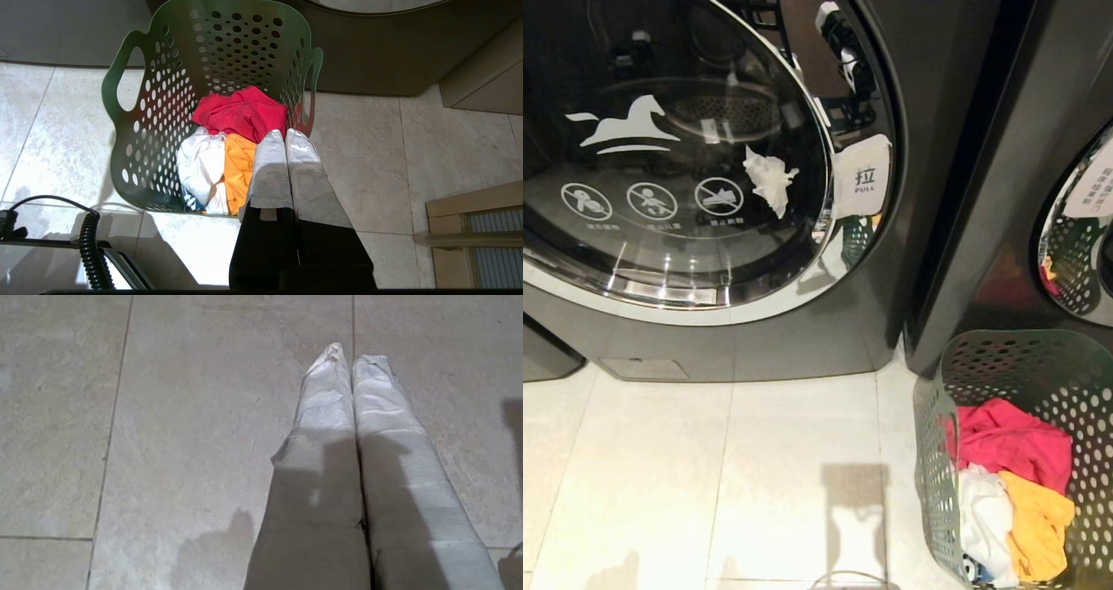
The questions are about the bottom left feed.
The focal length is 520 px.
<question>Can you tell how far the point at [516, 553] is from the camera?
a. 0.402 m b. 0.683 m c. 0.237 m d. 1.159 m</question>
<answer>b</answer>
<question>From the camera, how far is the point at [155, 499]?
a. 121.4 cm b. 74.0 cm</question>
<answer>b</answer>
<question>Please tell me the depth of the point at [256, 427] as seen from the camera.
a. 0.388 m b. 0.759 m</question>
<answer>b</answer>
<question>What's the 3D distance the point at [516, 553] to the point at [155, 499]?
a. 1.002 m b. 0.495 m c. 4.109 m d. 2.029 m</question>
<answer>b</answer>
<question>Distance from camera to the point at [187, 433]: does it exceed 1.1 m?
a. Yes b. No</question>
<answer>b</answer>
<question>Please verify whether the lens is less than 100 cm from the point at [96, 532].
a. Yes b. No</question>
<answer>a</answer>
